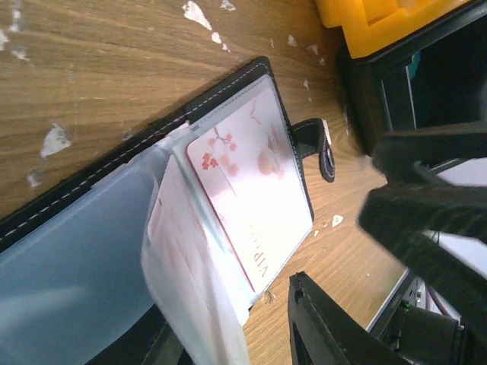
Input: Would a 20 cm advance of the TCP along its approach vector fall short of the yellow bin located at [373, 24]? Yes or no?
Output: No.
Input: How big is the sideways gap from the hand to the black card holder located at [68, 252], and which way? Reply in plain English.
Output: The left-right offset of the black card holder located at [68, 252] with respect to the end effector is 2.0 in left.
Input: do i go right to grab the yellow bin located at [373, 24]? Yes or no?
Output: Yes.
